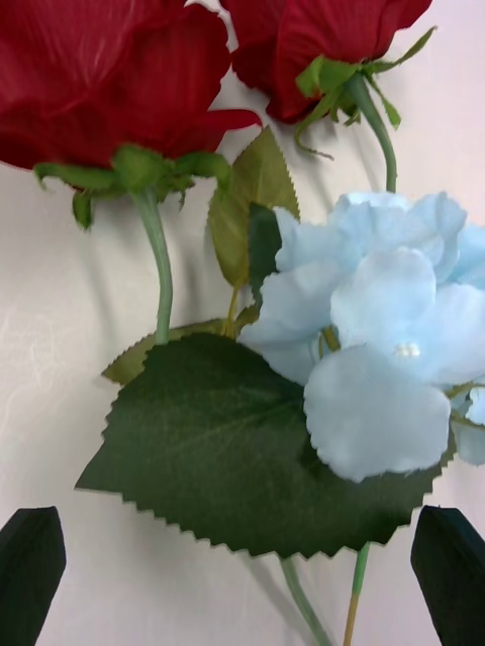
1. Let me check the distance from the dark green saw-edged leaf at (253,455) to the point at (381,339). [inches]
It comes to 1.9 in.
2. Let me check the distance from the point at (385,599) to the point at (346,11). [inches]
It comes to 10.8 in.
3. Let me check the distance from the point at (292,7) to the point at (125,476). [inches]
It comes to 6.3 in.
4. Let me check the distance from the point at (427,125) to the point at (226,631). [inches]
It comes to 11.4 in.
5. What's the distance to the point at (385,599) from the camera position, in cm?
The camera is 21.1 cm from the point at (385,599).
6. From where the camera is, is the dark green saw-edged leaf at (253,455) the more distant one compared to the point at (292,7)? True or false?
False.
